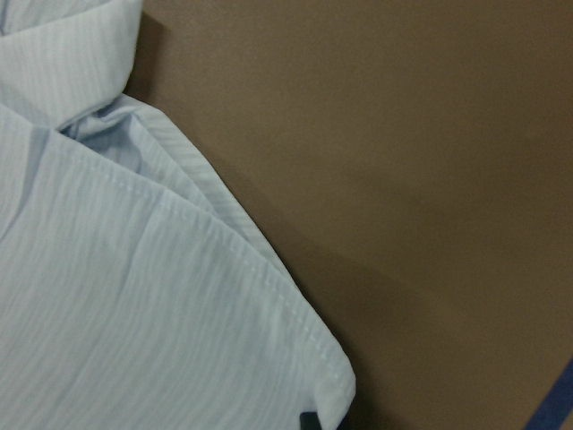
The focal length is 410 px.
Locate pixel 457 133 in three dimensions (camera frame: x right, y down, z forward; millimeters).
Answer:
(64, -30, 157)

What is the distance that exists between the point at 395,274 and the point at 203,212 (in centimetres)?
7.9

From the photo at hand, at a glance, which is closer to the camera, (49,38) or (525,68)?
(525,68)

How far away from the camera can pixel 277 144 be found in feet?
0.548

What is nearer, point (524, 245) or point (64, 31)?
point (524, 245)

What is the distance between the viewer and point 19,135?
174mm

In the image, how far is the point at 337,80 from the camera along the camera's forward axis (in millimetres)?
164

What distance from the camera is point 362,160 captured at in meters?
0.162

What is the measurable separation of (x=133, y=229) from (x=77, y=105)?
5.6cm

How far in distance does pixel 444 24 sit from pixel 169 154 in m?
0.119

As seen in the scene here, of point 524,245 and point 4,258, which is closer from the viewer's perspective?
point 524,245

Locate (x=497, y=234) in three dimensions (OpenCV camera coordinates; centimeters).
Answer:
(7.8, 0.8, 15.4)

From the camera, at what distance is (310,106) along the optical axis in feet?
0.542

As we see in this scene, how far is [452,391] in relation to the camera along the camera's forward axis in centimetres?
15.6

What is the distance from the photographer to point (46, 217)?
0.575 feet

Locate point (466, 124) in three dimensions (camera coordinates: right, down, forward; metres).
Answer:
(0.067, -0.034, 0.156)

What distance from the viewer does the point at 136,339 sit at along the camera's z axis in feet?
0.556

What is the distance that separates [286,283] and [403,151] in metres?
0.068

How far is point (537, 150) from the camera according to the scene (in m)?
0.153

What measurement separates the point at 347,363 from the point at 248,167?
83 mm

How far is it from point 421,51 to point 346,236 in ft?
0.253
